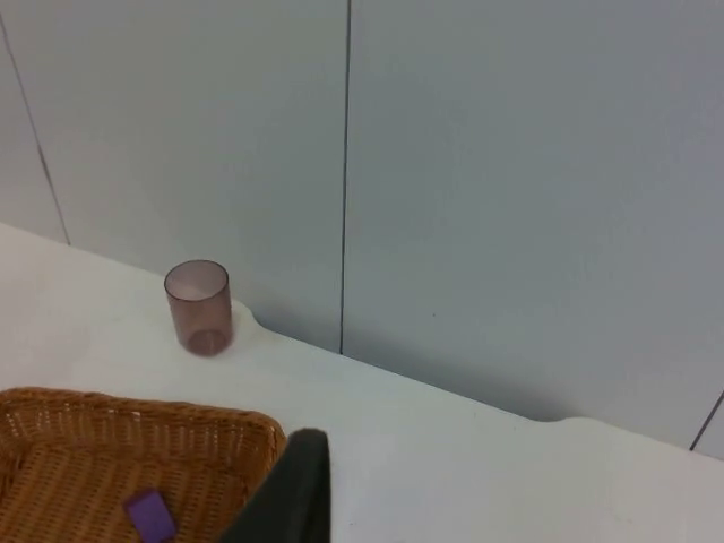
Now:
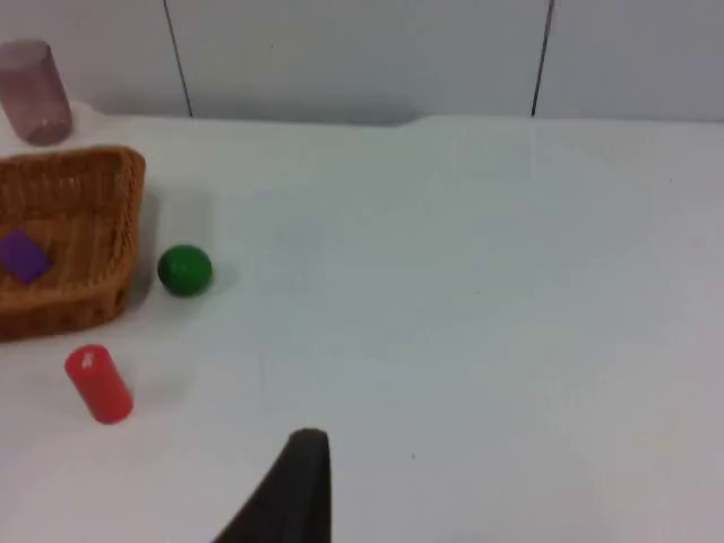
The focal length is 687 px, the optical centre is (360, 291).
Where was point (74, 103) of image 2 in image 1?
[236, 308]
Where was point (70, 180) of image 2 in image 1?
[214, 436]
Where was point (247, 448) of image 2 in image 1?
out of view
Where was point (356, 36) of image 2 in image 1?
[519, 333]
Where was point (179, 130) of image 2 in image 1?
[325, 370]
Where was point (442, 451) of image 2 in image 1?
out of view
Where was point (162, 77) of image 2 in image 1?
[323, 307]
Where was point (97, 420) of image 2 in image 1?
out of view
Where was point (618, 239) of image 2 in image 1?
out of view
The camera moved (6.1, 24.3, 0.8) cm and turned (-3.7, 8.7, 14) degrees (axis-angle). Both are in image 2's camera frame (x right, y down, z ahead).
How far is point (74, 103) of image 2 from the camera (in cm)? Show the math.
Match in image 1: (236, 308)
Lens distortion: small
With the camera's turn undone = (236, 308) rotated by (3.7, -8.7, -14) degrees = (128, 307)
Parallax in y = 307 - 103 = 204 px
Pixels from centre = 307 - 291 = 16 px
Depth = (focal length × move down - pixels from centre × move ahead) / parallax = (687 × 24.3 - 16 × 0.8) / 204 = (16694.1 - 12.8) / 204 = 16681.3 / 204 = 81.8 cm
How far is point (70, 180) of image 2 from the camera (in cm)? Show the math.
Match in image 1: (214, 436)
Lens distortion: small
With the camera's turn undone = (214, 436) rotated by (3.7, -8.7, -14) degrees = (140, 440)
Parallax in y = 440 - 180 = 260 px
Pixels from centre = 440 - 291 = 149 px
Depth = (focal length × move down - pixels from centre × move ahead) / parallax = (687 × 24.3 - 149 × 0.8) / 260 = (16694.1 - 119.2) / 260 = 16574.9 / 260 = 63.7 cm
